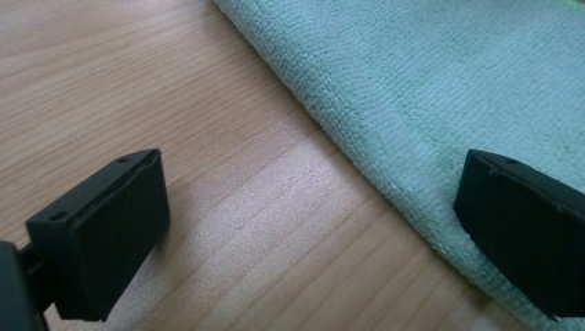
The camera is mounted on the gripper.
### Answer this for the image: the cloth near (440, 88) closer to the camera than the spot at pixel (511, 170)?
No.

### How far away does the spot at pixel (13, 196) sit from the point where this was shot?
About 9.7 centimeters.

### Estimate the extra distance from the camera to the spot at pixel (273, 76) compared with the spot at pixel (374, 82).
About 2.1 centimeters.

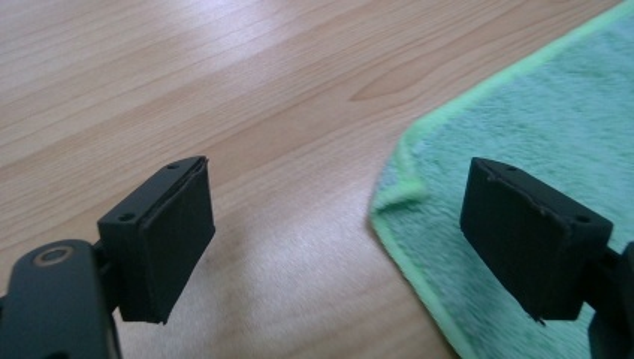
### Answer this for the image: the spot at pixel (548, 344) closer to the camera than the towel near (524, 150)?
Yes.

### How far away does the spot at pixel (562, 169) sit from the point where this was shot?
About 12.5 centimeters.

### Estimate the extra distance from the camera to the spot at pixel (153, 33) compared with the spot at pixel (118, 151).
About 2.9 centimeters.

